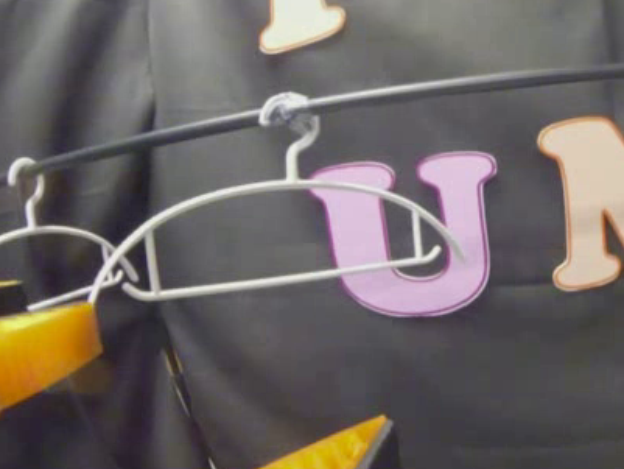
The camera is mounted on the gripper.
Estimate the camera's range to the spot at 316,19. Reply in plain English. The distance from the camera to the spot at 316,19 is 82.3 cm.
What distance separates the spot at 375,31 from the camera? Reply in plain English. The depth of the spot at 375,31 is 79.1 cm.
Depth to the spot at 494,17, please. Reply in plain English. The depth of the spot at 494,17 is 72.0 cm.
How far does the spot at 218,282 lie from the point of view of this shot? Reply in plain English. From the viewpoint of this photo, the spot at 218,282 is 87.0 cm away.
Looking at this photo, what's the depth of the spot at 503,7? Reply in plain English. In this image, the depth of the spot at 503,7 is roughly 71.4 cm.
Let me check the distance from the spot at 316,19 to the spot at 494,17. Reply in plain English. In the real scene, the spot at 316,19 and the spot at 494,17 are separated by 31.3 cm, point to point.
Distance of the spot at 508,446 from the lens? Reply in plain English. Along the camera's viewing axis, the spot at 508,446 is 76.6 cm out.
So how far away from us is the spot at 290,141 in this picture? Reply in plain English. The range from the camera to the spot at 290,141 is 85.9 cm.
